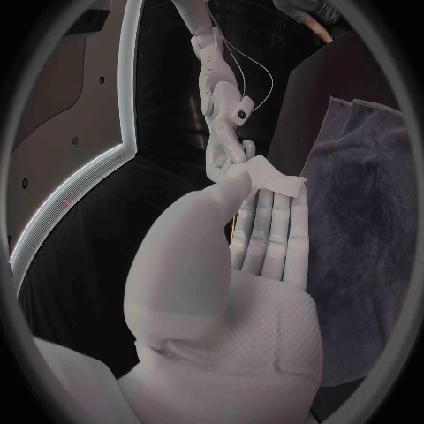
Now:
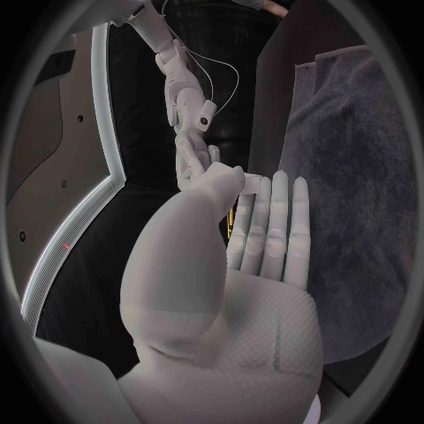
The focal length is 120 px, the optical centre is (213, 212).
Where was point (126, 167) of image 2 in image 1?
[139, 139]
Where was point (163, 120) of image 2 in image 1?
[182, 104]
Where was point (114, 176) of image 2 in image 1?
[126, 145]
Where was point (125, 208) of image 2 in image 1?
[132, 179]
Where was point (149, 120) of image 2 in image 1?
[170, 99]
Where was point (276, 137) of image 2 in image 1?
[296, 157]
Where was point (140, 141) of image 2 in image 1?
[158, 118]
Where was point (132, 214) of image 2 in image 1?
[137, 187]
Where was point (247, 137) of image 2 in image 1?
[265, 144]
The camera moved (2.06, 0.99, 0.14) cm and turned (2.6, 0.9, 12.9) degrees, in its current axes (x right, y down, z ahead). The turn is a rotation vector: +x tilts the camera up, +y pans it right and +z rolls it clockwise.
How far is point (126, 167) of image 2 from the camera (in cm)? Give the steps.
In image 1: (139, 139)
Lens distortion: too large to triangulate
Depth by eye ≈ 136.7 cm
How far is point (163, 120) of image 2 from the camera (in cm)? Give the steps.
In image 1: (182, 104)
Lens distortion: too large to triangulate
Depth by eye ≈ 101.4 cm
